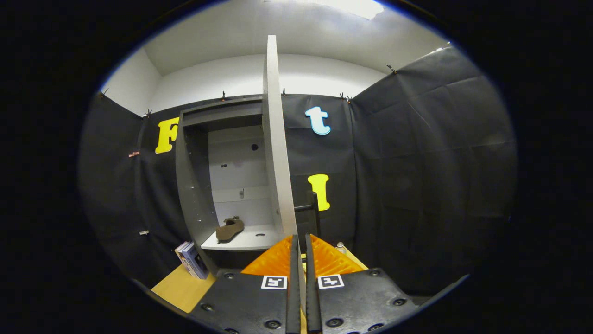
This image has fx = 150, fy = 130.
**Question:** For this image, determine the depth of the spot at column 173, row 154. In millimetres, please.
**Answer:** 716 mm

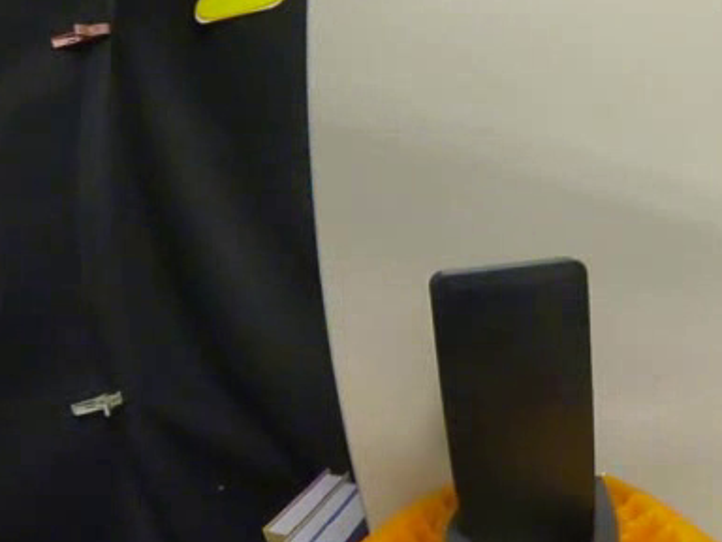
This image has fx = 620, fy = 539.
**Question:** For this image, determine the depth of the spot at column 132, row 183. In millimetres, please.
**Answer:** 945 mm

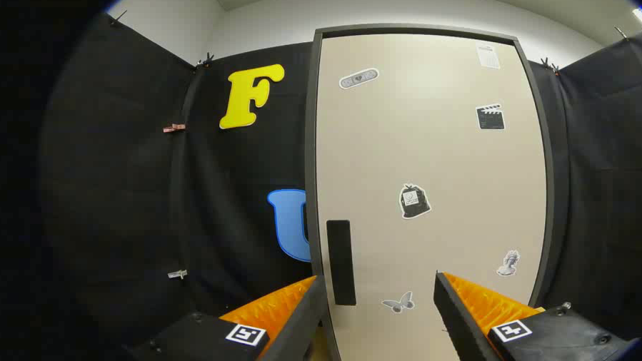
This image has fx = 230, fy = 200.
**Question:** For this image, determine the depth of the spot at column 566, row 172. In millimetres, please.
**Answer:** 567 mm

